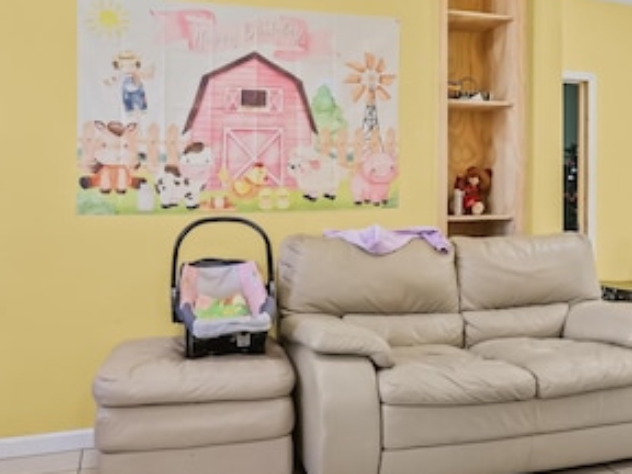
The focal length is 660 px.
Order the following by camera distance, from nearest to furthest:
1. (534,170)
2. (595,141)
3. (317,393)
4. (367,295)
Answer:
(317,393)
(367,295)
(534,170)
(595,141)

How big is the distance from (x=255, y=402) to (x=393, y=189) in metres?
1.46

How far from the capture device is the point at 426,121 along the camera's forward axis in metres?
3.57

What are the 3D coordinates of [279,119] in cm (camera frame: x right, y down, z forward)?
(-17, -60, 336)

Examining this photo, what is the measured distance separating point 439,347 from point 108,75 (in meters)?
1.98

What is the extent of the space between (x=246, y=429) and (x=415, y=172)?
1.68 metres

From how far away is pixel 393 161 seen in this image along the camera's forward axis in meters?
3.52

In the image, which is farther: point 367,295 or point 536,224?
point 536,224

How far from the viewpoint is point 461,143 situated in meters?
3.98

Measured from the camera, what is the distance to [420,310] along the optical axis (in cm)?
315

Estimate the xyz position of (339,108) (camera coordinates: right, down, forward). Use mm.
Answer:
(133, -673, 3418)

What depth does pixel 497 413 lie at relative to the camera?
8.27ft

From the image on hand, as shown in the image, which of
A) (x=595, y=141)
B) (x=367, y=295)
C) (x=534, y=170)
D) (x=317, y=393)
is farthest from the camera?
(x=595, y=141)

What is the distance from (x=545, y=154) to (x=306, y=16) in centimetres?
158

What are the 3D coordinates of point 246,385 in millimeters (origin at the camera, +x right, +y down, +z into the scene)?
(-243, 547, 2535)

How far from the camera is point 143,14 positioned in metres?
3.15

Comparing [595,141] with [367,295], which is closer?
[367,295]

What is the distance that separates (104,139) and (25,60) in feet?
1.53

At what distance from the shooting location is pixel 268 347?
2.91 metres

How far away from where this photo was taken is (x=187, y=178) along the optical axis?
3.26 meters

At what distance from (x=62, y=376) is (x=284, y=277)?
1091mm

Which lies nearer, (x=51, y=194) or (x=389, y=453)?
(x=389, y=453)

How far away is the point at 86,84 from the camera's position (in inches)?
123
